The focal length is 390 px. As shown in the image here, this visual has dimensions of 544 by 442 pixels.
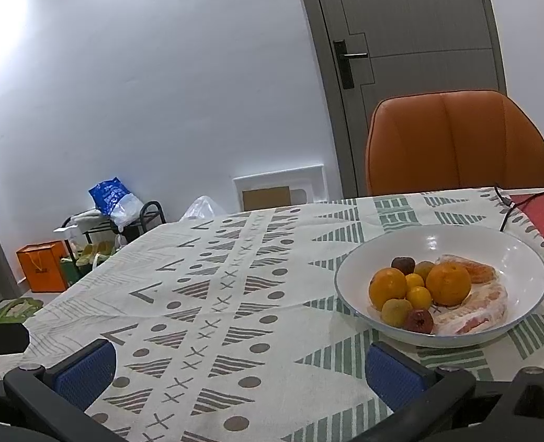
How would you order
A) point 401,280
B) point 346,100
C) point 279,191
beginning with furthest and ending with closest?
point 279,191 > point 346,100 > point 401,280

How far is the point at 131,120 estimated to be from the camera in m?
2.003

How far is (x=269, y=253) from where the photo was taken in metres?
0.524

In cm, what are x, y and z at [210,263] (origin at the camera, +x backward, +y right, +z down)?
(-53.6, -8.5, 5.9)

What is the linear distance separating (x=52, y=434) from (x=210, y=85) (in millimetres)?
1952

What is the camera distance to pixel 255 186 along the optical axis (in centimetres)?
194.9

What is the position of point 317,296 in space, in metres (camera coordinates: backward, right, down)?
(-0.401, 0.048, 0.078)

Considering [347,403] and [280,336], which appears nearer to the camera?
[347,403]

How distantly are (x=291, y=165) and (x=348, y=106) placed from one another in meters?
0.403

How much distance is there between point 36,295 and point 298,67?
231.9 centimetres

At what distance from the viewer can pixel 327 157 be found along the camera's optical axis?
1857mm

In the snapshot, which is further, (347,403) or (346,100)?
(346,100)

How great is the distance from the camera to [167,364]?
340 millimetres

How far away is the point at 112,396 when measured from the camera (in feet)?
0.996

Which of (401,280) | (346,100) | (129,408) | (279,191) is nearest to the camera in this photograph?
(129,408)

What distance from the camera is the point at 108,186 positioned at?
2.035 meters

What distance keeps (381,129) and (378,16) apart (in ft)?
3.463

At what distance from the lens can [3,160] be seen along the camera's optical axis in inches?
90.35

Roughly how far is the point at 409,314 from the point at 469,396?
236 mm

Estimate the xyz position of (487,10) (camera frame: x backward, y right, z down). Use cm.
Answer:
(-141.7, 101.2, -98.8)

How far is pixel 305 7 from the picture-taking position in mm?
1622

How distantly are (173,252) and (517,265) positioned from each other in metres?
0.492

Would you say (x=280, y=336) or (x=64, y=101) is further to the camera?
(x=64, y=101)
